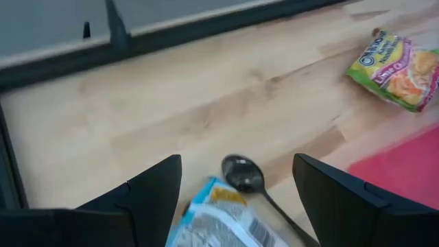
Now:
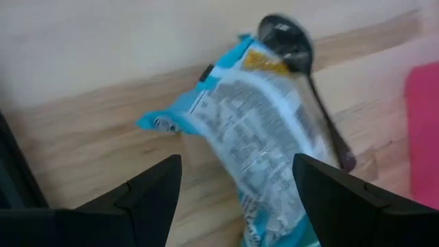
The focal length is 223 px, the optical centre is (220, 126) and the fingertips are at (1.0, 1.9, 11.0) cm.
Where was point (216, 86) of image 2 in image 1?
[192, 219]
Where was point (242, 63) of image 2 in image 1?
[209, 197]
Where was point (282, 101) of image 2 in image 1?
[236, 223]
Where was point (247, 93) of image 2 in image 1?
[209, 222]
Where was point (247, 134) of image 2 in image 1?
out of view
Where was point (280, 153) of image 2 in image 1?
out of view
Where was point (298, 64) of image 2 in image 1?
[254, 186]
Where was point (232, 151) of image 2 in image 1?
out of view
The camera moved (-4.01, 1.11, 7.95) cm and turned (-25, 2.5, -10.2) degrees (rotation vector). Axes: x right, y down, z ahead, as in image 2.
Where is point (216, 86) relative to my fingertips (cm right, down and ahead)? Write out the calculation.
Same point in image 1: (192, 219)
Lens distortion: small
Without the rotation = (192, 219) rotated by (25, -2.5, 10.2) degrees = (178, 111)
Disparity in x = 178 - 216 = -38 px
Pixels from centre = 178 - 220 = -42 px
Depth = (focal length · move right - pixels from centre · move ahead) / disparity = (223 · (-4.01) - (-42) · 7.95) / (-38) = (-894.23 - (-333.9)) / (-38) = -560.33 / (-38) = 14.7 cm
Right of the camera = (x - centre x) · depth / focal length = (216 - 220) · 14.7 / 223 = -0.3 cm
Down from the camera = (y - centre y) · depth / focal length = (86 - 126) · 14.7 / 223 = -2.6 cm
Offset = (right, down, depth) - fingertips = (-0.3, -2.6, 14.7) - (1.0, 1.9, 11.0) = (-1.3, -4.5, 3.7) cm
Between the fingers? no
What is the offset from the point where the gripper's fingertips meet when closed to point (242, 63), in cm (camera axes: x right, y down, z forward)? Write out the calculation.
Same point in image 1: (209, 197)
Lens distortion: small
Without the rotation = (209, 197) rotated by (25, -2.5, 10.2) degrees = (196, 94)
Disparity in x = 196 - 242 = -46 px
Pixels from centre = 196 - 220 = -24 px
Depth = (focal length · move right - pixels from centre · move ahead) / disparity = (223 · (-4.01) - (-24) · 7.95) / (-46) = (-894.23 - (-190.8)) / (-46) = -703.43 / (-46) = 15.3 cm
Right of the camera = (x - centre x) · depth / focal length = (242 - 220) · 15.3 / 223 = 1.5 cm
Down from the camera = (y - centre y) · depth / focal length = (63 - 126) · 15.3 / 223 = -4.3 cm
Offset = (right, down, depth) - fingertips = (1.5, -4.3, 15.3) - (1.0, 1.9, 11.0) = (0.5, -6.2, 4.3) cm
Between the fingers? no
